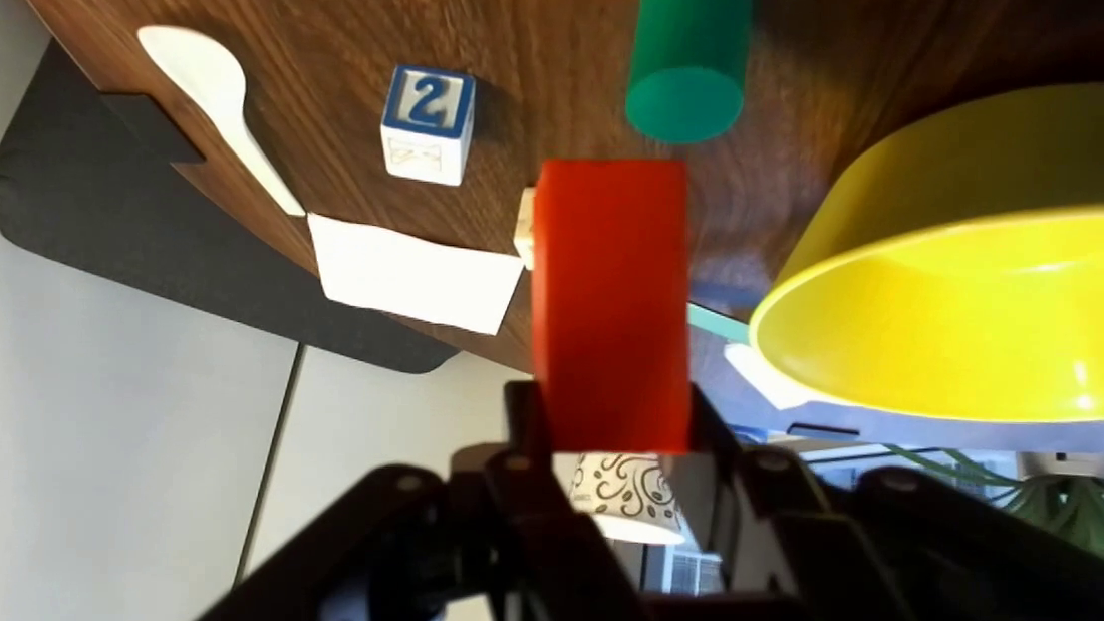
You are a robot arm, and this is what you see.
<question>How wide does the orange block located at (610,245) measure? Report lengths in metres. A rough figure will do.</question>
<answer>Something like 0.03 m.</answer>
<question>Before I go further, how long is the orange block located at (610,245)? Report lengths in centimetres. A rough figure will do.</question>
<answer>It comes to about 6 cm.</answer>
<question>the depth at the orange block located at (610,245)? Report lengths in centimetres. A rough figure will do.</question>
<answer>Depth: 15 cm.</answer>
